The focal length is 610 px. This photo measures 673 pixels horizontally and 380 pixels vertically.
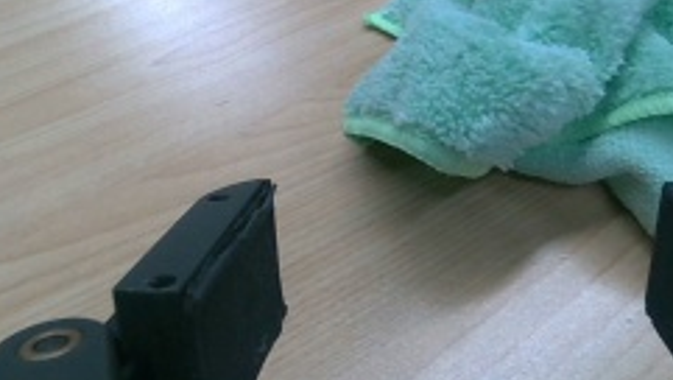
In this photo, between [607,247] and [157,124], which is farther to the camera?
[157,124]

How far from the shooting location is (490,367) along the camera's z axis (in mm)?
147

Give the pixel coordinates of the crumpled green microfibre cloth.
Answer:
[596, 85]

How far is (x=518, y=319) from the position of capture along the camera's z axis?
15.5 cm

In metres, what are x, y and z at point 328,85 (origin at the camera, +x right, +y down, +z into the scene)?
(-0.002, -0.038, 0.226)

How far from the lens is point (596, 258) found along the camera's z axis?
16.4 centimetres

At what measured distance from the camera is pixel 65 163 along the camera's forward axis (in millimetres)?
213

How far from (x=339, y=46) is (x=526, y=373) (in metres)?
0.146

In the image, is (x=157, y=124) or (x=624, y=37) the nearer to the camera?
(x=624, y=37)

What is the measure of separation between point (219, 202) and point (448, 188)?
103mm

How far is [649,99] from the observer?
150mm

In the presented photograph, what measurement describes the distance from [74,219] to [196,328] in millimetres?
137

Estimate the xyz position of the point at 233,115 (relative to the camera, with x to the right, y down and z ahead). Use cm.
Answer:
(-3.5, -2.5, 21.9)

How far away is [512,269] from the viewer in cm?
16.5

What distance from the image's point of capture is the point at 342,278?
0.171m

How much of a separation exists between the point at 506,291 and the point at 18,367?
122mm

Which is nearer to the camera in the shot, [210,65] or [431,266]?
[431,266]

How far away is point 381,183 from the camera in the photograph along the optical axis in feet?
0.630
